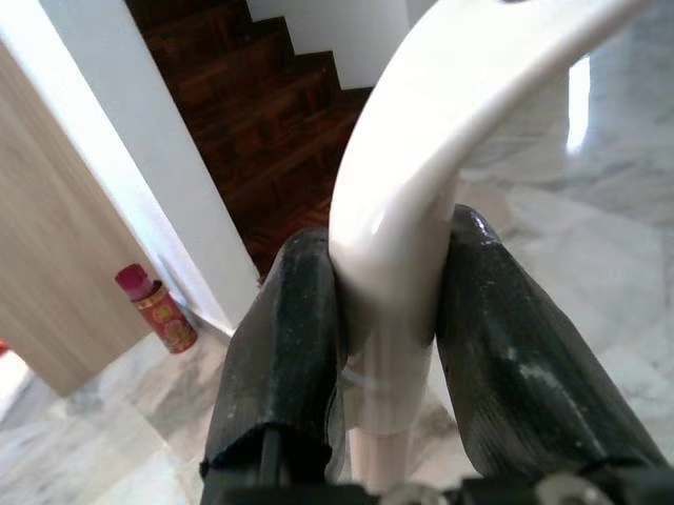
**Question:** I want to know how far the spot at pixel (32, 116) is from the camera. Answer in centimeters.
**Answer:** 108.1 centimeters

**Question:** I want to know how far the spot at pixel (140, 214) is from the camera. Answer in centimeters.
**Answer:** 107.3 centimeters

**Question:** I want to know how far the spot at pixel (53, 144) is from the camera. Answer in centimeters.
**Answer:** 112.5 centimeters

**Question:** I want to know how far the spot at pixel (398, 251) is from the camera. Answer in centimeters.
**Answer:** 6.6 centimeters

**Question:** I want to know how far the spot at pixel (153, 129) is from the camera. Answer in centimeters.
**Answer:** 90.4 centimeters

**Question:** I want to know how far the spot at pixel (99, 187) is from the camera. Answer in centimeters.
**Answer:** 121.8 centimeters

